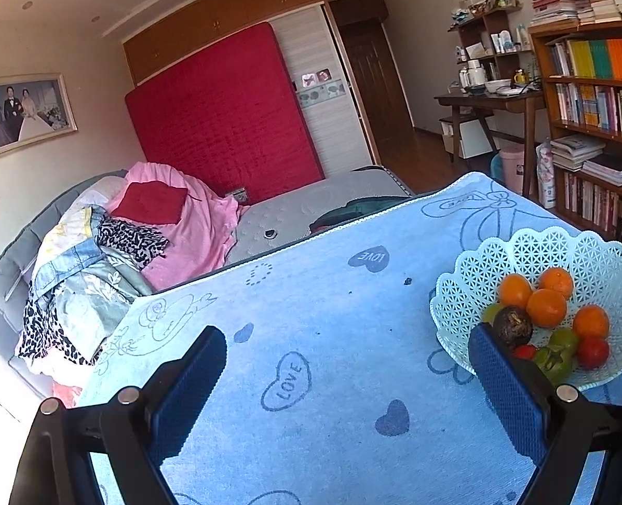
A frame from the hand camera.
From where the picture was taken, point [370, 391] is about 28 centimetres away.
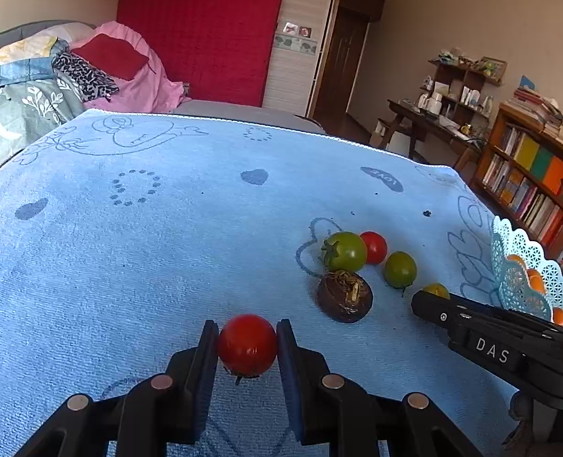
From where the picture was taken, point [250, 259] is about 21 centimetres away.
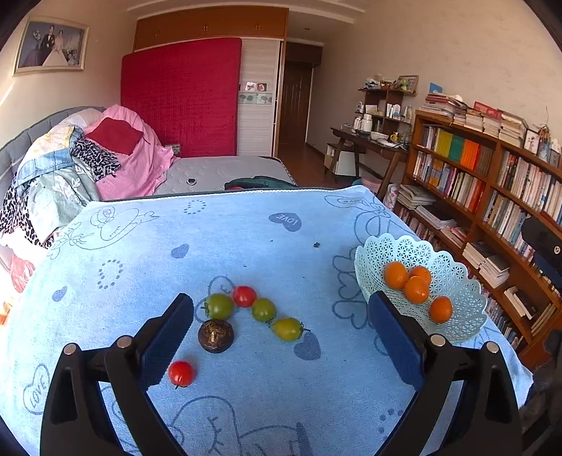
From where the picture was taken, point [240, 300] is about 26 centimetres away.
